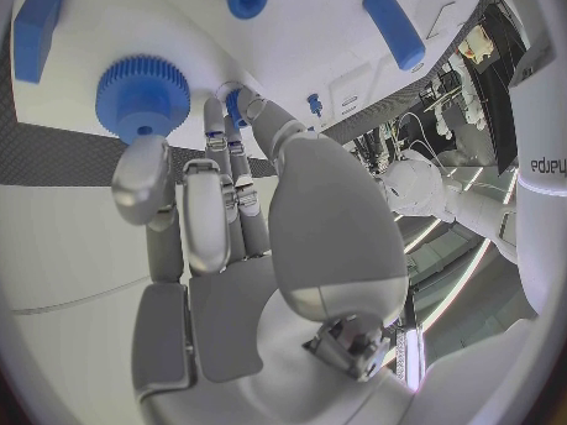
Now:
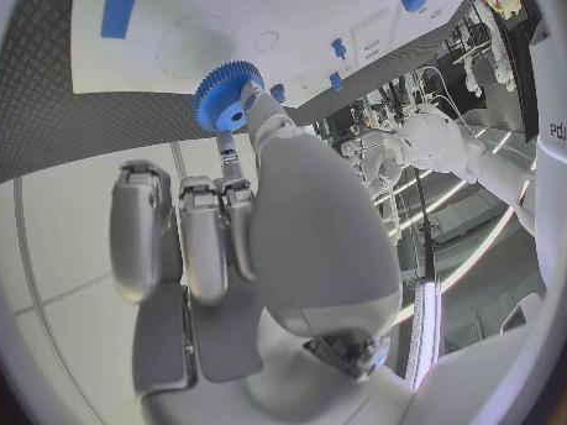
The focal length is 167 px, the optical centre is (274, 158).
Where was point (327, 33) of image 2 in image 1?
[302, 88]
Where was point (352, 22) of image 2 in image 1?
[330, 77]
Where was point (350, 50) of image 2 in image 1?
[326, 106]
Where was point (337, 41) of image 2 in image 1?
[313, 96]
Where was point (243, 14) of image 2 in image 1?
[196, 59]
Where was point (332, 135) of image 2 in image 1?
hidden
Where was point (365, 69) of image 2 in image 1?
[340, 124]
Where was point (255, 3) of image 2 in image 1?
[209, 46]
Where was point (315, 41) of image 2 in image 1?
[287, 96]
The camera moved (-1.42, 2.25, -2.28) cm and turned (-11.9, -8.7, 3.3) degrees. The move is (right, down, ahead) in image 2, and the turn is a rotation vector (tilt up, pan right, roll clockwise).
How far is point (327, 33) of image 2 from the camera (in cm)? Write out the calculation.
Match in image 1: (302, 88)
Lens distortion: too large to triangulate
Depth by eye ≈ 16.1 cm
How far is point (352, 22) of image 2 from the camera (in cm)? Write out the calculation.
Match in image 1: (330, 77)
Lens distortion: too large to triangulate
Depth by eye ≈ 15.0 cm
